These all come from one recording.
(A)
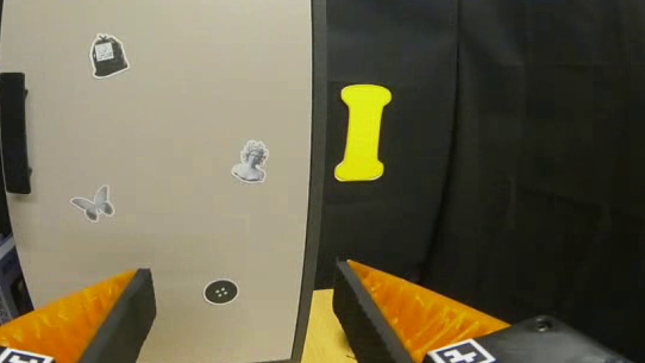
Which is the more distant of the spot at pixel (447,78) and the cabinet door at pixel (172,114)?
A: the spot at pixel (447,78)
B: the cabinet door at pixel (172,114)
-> A
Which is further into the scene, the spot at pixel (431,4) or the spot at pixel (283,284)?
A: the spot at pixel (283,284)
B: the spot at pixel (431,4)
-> B
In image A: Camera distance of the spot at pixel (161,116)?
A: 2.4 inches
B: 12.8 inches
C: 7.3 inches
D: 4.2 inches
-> B
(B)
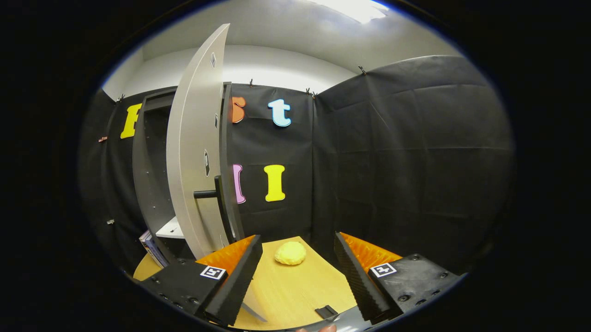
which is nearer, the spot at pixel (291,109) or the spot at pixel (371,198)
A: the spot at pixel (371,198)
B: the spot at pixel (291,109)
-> A
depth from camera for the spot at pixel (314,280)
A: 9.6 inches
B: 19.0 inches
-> B
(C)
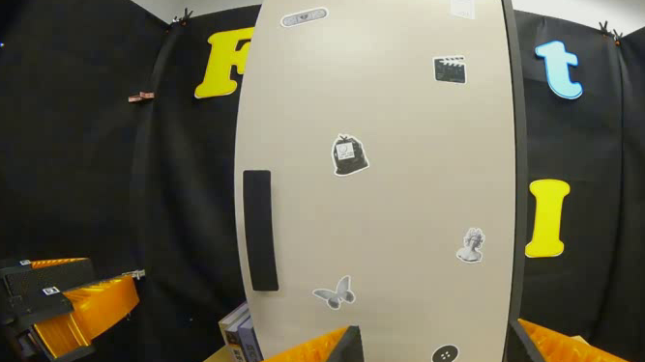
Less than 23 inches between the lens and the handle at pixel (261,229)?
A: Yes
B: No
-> A
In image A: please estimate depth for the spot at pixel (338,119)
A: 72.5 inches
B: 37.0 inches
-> B
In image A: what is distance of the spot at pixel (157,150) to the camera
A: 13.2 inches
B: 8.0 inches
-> A
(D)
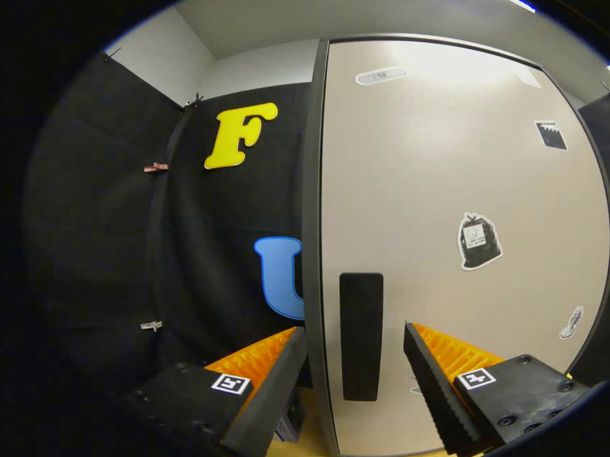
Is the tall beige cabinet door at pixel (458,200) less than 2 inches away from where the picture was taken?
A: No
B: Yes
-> A
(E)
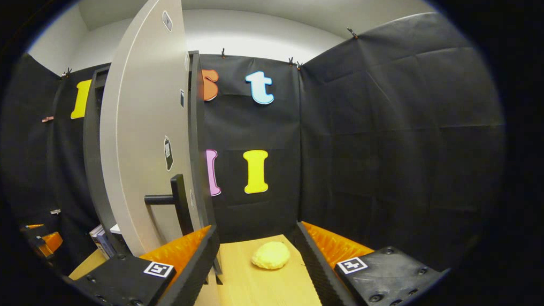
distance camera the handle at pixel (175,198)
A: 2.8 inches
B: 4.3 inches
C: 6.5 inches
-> B
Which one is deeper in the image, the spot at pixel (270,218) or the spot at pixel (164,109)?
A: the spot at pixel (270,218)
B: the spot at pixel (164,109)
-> A
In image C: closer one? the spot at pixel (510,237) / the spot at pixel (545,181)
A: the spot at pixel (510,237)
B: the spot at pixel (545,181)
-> A
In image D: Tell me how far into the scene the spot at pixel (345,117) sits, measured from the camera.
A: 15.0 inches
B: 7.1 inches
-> B
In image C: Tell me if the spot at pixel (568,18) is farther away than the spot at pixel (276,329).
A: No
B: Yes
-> B
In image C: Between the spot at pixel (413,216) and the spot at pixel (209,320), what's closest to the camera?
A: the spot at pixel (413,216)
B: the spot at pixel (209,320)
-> A
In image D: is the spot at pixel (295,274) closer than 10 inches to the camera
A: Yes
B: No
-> B
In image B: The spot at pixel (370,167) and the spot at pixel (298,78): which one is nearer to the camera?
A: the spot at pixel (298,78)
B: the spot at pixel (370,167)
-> B
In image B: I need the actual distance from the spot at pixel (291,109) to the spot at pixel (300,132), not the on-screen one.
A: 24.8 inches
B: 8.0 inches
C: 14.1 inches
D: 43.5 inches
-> B
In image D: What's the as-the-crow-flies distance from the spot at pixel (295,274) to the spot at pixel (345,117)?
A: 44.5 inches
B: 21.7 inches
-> B
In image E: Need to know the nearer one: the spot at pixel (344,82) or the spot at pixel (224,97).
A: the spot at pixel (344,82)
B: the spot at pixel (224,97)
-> A
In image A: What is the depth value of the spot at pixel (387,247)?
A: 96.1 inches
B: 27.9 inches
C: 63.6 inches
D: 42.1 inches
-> D
